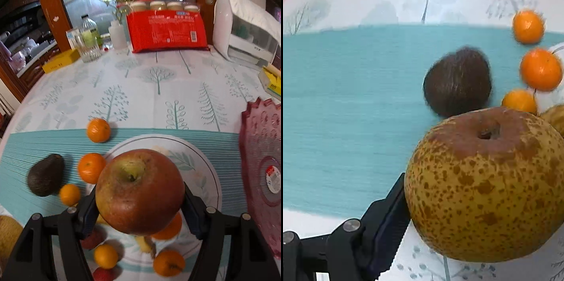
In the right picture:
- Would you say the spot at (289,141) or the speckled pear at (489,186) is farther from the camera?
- the spot at (289,141)
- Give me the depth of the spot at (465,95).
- approx. 7.4 in
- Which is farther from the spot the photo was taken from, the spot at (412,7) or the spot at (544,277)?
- the spot at (412,7)
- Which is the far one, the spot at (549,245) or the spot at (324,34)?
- the spot at (324,34)
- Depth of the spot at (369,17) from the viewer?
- approx. 11.8 in
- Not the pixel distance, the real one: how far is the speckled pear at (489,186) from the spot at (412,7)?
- approx. 11.9 in
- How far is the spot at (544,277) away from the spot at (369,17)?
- approx. 14.1 in
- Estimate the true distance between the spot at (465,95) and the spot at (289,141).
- approx. 7.5 in
